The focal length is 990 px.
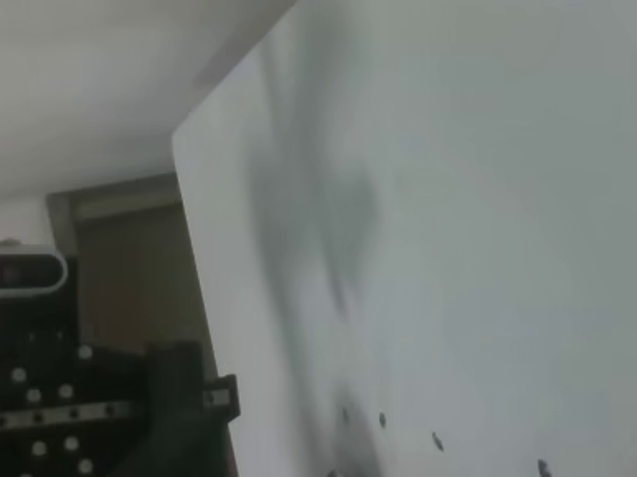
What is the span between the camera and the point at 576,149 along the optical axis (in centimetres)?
27.7

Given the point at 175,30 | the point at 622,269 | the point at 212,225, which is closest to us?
the point at 622,269

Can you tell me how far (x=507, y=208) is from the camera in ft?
1.072

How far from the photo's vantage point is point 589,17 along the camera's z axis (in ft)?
0.845

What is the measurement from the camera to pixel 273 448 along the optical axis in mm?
803

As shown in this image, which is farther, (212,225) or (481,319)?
(212,225)

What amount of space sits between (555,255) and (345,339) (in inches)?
9.86

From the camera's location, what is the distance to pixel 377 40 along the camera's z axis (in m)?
0.413

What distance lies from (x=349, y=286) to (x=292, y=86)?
0.385 ft

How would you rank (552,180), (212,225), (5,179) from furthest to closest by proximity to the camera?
(5,179)
(212,225)
(552,180)

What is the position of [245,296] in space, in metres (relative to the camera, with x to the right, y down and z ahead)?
(-0.055, 0.044, 0.762)

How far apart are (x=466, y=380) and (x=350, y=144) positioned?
0.136 m

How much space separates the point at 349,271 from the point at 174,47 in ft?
0.636

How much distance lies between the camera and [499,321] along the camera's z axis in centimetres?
35.0

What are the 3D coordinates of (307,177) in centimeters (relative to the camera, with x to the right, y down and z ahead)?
(-0.6, -3.4, 55.3)

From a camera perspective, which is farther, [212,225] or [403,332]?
[212,225]

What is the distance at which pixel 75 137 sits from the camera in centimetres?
80.9

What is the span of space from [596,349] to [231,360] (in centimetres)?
62.7

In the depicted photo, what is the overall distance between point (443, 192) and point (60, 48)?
29.8 cm

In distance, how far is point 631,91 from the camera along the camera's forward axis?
0.809ft

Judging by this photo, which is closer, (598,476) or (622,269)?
(622,269)

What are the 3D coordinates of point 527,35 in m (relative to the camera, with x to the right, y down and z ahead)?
(0.062, -0.061, 0.291)

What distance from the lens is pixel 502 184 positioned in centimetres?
32.7
